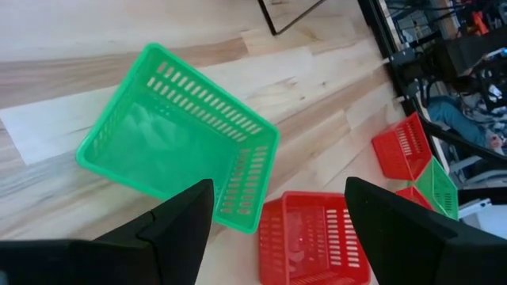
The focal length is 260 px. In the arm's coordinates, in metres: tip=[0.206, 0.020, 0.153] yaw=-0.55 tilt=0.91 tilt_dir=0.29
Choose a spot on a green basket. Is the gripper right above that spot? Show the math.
Green basket: pixel (177, 134)
Spot straight below the gripper: (147, 204)
Error right in the image: about 0.022 m
Error up in the image: about 0.071 m
Image right, in the arm's axes = (cos(yaw), sin(yaw)) = (cos(-0.55), sin(-0.55)) = (0.853, -0.523)
Image up, in the arm's axes = (-sin(yaw), cos(yaw)) = (0.523, 0.853)
Move = error right * image right + error up * image up = 0.022 * (0.853, -0.523) + 0.071 * (0.523, 0.853) = (0.056, 0.049) m
Target = tip + move = (0.206, 0.020) + (0.056, 0.049) = (0.262, 0.069) m
Length of the move = sqrt(0.056^2 + 0.049^2) = 0.074 m
Lined up (within 0.02 m)? 0.074 >= 0.02, so no
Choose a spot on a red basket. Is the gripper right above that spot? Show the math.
Red basket: pixel (310, 249)
Spot straight below the gripper: (147, 204)
Error right in the image: about 0.221 m
Error up in the image: about -0.054 m
Image right, in the arm's axes = (cos(yaw), sin(yaw)) = (cos(-0.55), sin(-0.55)) = (0.853, -0.523)
Image up, in the arm's axes = (-sin(yaw), cos(yaw)) = (0.523, 0.853)
Move = error right * image right + error up * image up = 0.221 * (0.853, -0.523) + (-0.054) * (0.523, 0.853) = (0.160, -0.162) m
Target = tip + move = (0.206, 0.020) + (0.160, -0.162) = (0.366, -0.142) m
Length of the move = sqrt(0.160^2 + (-0.162)^2) = 0.228 m
Lined up (within 0.02 m)? 0.228 >= 0.02, so no
